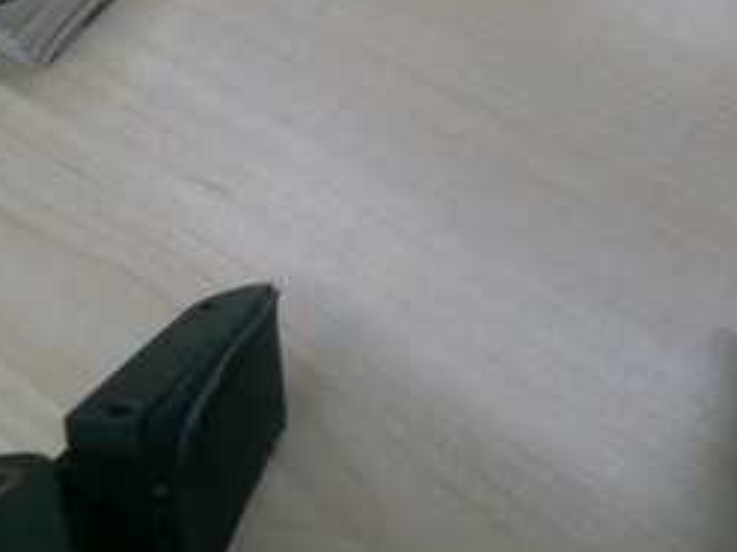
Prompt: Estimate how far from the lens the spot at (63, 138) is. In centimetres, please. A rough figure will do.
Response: ~13 cm

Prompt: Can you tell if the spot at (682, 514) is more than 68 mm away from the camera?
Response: yes

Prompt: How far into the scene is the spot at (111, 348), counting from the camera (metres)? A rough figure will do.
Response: ~0.12 m

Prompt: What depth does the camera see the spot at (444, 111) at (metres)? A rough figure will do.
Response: ~0.12 m

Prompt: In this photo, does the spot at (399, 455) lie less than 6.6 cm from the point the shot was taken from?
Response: no

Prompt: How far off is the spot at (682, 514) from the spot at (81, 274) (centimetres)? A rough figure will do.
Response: ~11 cm

